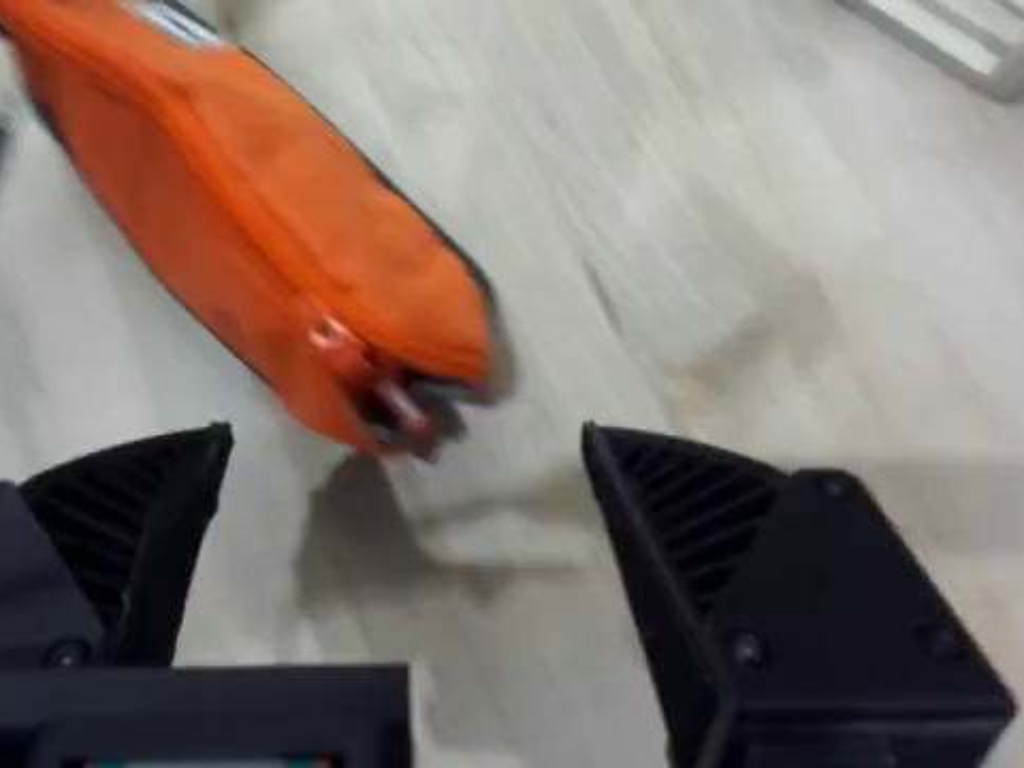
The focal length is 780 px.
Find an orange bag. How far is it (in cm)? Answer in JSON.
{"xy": [289, 246], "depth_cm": 22.1}
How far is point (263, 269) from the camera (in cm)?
22.6
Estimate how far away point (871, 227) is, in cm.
26.8
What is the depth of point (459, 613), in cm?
29.1
